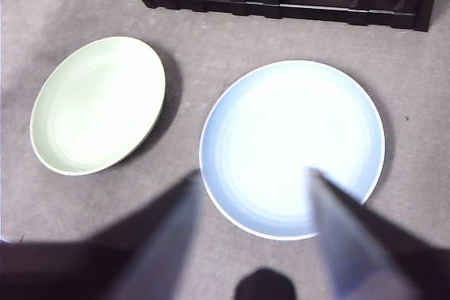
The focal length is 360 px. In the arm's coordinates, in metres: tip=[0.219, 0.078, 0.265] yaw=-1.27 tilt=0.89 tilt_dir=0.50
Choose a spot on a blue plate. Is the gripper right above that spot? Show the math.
Blue plate: pixel (292, 147)
Going straight down, the gripper lands at: (321, 255)
Gap right in the image ≈ -0.024 m
Gap up in the image ≈ 0.113 m
Image right, in the arm's axes = (cos(yaw), sin(yaw)) = (cos(-1.27), sin(-1.27)) = (0.296, -0.955)
Image up, in the arm's axes = (-sin(yaw), cos(yaw)) = (0.955, 0.296)
Move = gap right × image right + gap up × image up = -0.024 × (0.296, -0.955) + 0.113 × (0.955, 0.296) = (0.101, 0.056) m
Goal = tip + move = (0.219, 0.078) + (0.101, 0.056) = (0.320, 0.134) m
Distance to move = √(0.101² + 0.056²) = 0.115 m
Lined up (within 0.02 m)? 0.115 ≥ 0.02, so no
